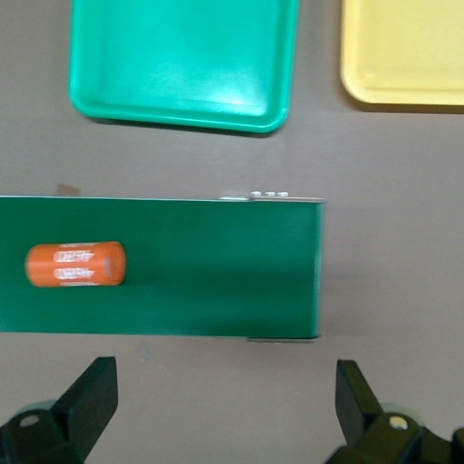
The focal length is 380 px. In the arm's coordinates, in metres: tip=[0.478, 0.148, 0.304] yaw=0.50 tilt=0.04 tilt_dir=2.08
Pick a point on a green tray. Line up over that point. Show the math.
Green tray: pixel (220, 268)
Going straight down, the gripper lands at: (242, 272)
Offset right in the picture ≈ -0.023 m
Offset up in the picture ≈ 0.006 m
Picture right, in the arm's axes = (cos(yaw), sin(yaw)) = (cos(0.50), sin(0.50)) = (0.878, 0.479)
Picture up, in the arm's axes = (-sin(yaw), cos(yaw)) = (-0.479, 0.878)
Move = offset right × picture right + offset up × picture up = -0.023 × (0.878, 0.479) + 0.006 × (-0.479, 0.878) = (-0.023, -0.006) m
New position = tip + move = (0.478, 0.148) + (-0.023, -0.006) = (0.455, 0.142) m
Length of the move = √((-0.023)² + (-0.006)²) = 0.024 m
Lined up already (within 0.02 m)? 0.024 ≥ 0.02, so no
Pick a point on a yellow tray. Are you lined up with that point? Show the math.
Yellow tray: pixel (414, 52)
Going straight down, the gripper lands at: (242, 272)
Offset right in the picture ≈ 0.210 m
Offset up in the picture ≈ 0.252 m
Picture right, in the arm's axes = (cos(yaw), sin(yaw)) = (cos(0.50), sin(0.50)) = (0.878, 0.479)
Picture up, in the arm's axes = (-sin(yaw), cos(yaw)) = (-0.479, 0.878)
Move = offset right × picture right + offset up × picture up = 0.210 × (0.878, 0.479) + 0.252 × (-0.479, 0.878) = (0.064, 0.322) m
New position = tip + move = (0.478, 0.148) + (0.064, 0.322) = (0.542, 0.470) m
Length of the move = √(0.064² + 0.322²) = 0.328 m
Lined up (within 0.02 m)? 0.328 ≥ 0.02, so no
